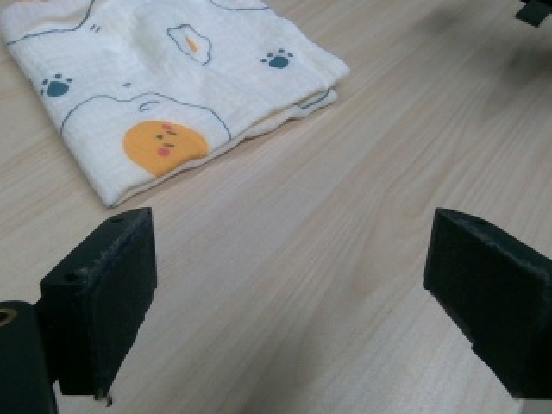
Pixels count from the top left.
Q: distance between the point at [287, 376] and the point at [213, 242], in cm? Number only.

6.0

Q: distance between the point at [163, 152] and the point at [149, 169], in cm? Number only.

1.1

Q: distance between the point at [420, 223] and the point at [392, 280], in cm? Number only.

3.7

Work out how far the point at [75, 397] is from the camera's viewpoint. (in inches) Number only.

3.8

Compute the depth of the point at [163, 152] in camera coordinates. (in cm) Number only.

16.8

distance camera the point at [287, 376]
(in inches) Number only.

5.2

